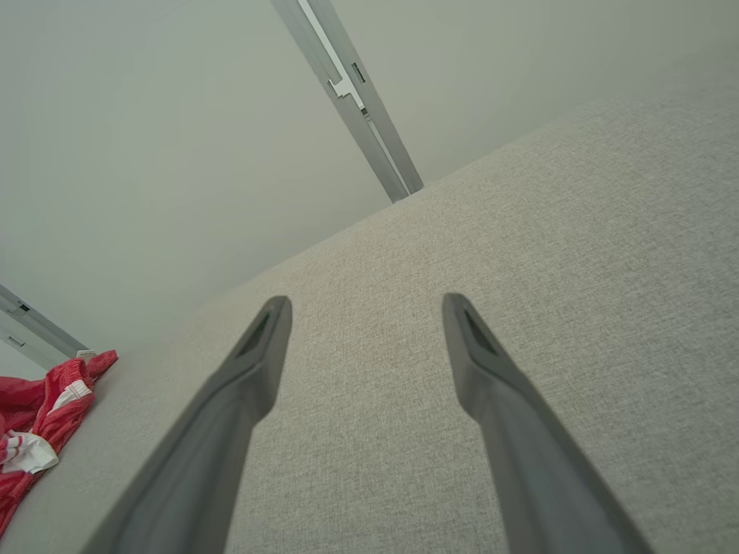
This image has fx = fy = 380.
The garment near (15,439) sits 42.2 centimeters from the camera.
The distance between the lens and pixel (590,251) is 25.1 centimeters.
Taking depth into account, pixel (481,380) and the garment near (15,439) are 58.7 centimeters apart.
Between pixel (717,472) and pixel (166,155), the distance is 85.2 centimeters.
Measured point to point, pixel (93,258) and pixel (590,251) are 100.5 centimeters apart.
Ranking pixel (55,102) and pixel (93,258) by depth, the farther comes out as pixel (93,258).
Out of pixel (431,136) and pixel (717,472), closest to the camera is pixel (717,472).
